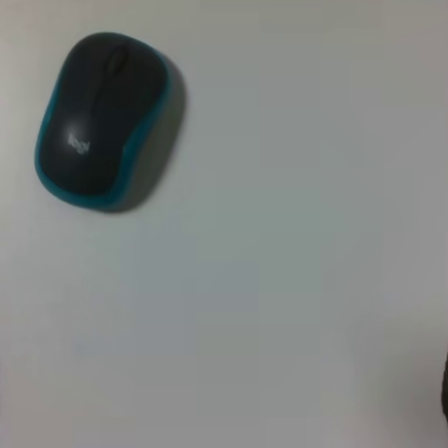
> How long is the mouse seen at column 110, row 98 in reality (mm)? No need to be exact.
Approx. 97mm
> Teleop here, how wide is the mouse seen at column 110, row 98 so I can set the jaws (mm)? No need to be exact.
Approx. 56mm
